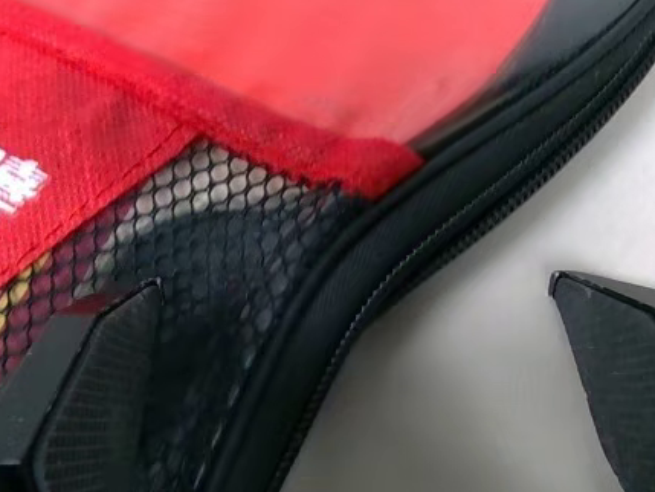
Along the camera's viewing axis, the spot at pixel column 646, row 307 is 82 millimeters out.
Seen from the camera, the spot at pixel column 477, row 297 lies at a depth of 115 millimeters.
A straight line from the spot at pixel column 264, row 359 to the spot at pixel column 284, row 262 would be 16 millimeters long.
From the viewpoint of this photo, the spot at pixel column 284, row 262 is 95 millimeters away.
distance from the spot at pixel column 249, row 283 to the spot at pixel column 646, row 307 is roughly 57 millimeters
In the real scene, the spot at pixel column 416, row 202 and the spot at pixel column 628, row 411 are separated by 42 millimeters, point to point.
